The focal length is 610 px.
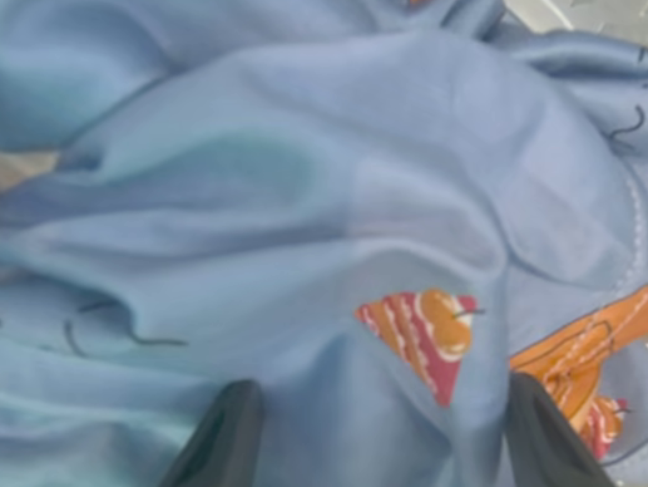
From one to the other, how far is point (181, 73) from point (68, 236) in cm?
2.6

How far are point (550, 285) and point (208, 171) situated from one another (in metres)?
0.05

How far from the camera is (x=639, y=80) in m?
0.10

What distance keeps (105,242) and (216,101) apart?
0.078 feet

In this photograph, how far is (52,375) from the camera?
8.2cm

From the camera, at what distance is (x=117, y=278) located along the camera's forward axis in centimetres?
8.2

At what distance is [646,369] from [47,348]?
4.02 inches

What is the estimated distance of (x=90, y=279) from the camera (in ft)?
0.27

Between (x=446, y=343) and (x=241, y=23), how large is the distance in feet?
0.17

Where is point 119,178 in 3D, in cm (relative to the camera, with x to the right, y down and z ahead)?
(-2.6, -0.8, 8.1)

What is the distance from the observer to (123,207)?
83 millimetres

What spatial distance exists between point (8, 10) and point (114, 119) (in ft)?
0.05

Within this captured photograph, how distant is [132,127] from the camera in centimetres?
7.7

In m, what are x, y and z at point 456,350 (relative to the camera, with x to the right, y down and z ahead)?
(0.020, 0.016, 0.089)

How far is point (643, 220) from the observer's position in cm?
9.6

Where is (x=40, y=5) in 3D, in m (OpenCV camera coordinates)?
(-0.030, -0.025, 0.071)

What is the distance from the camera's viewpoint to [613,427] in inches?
4.32

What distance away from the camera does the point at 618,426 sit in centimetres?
11.0
